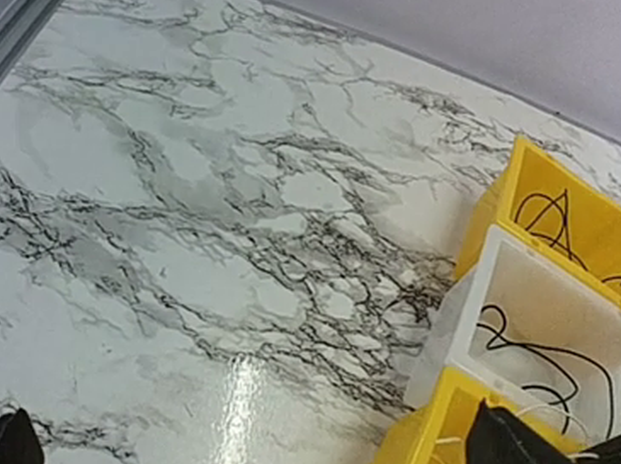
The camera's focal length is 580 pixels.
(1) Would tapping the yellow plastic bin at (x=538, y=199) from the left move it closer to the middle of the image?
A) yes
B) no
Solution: B
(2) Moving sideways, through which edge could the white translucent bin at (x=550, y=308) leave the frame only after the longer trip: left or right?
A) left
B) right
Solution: A
